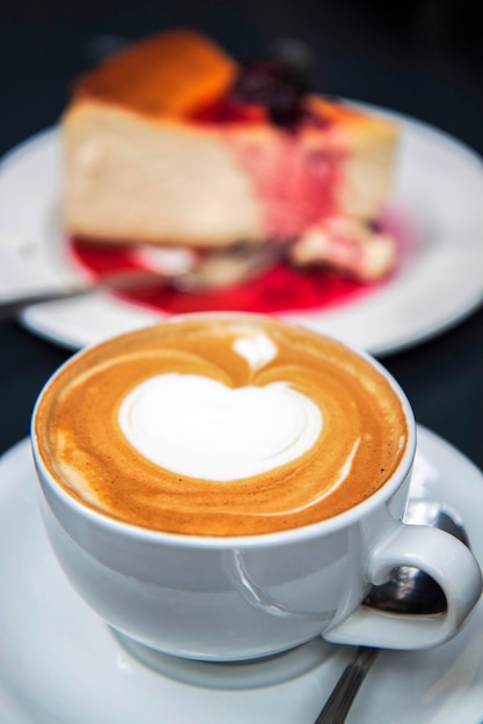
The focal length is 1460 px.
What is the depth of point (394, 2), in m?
0.656
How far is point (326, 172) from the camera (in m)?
0.511
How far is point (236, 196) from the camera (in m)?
0.515
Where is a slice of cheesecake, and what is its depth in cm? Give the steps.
Pixel: (224, 157)
Edge pixels: (61, 120), (386, 197)
Size in pixels = √((386 - 61)² + (197 - 120)²) = 334 px
Actual size ≈ 11.5 cm
Distance from the camera = focal length × actual size / size in pixels = 1460 × 11.5 / 334 = 50.3 cm
